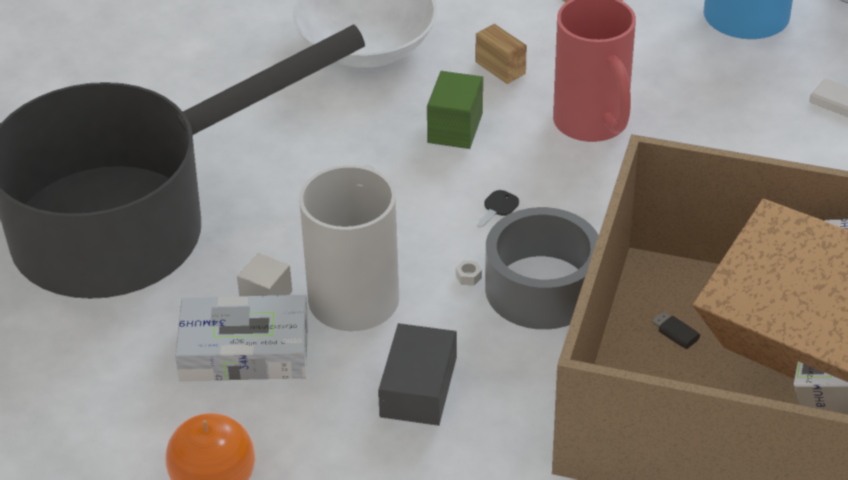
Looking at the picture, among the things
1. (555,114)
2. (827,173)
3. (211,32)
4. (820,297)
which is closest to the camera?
(820,297)

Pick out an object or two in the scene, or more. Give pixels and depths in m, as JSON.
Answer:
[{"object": "mug", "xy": [593, 68], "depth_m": 1.549}, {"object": "key", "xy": [498, 205], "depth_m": 1.542}]

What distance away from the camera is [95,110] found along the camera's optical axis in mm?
1544

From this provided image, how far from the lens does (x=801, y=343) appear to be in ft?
4.141

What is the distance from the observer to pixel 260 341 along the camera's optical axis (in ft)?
4.567

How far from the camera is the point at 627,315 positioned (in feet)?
4.735

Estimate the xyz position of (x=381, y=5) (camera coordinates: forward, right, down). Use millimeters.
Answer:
(1740, -41, -229)

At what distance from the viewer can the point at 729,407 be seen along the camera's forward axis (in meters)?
1.226

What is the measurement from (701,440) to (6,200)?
58.2 cm

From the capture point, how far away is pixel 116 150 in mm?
1575

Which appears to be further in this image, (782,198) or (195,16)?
(195,16)

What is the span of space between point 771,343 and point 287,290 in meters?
0.406

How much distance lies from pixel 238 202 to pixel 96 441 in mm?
284

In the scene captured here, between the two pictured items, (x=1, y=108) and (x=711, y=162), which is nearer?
(x=711, y=162)

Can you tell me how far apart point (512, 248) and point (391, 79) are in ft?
0.893

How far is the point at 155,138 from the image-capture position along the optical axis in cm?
155.2

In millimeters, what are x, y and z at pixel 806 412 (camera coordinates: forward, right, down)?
(1211, 260, 117)

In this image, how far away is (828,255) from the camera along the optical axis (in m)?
1.290
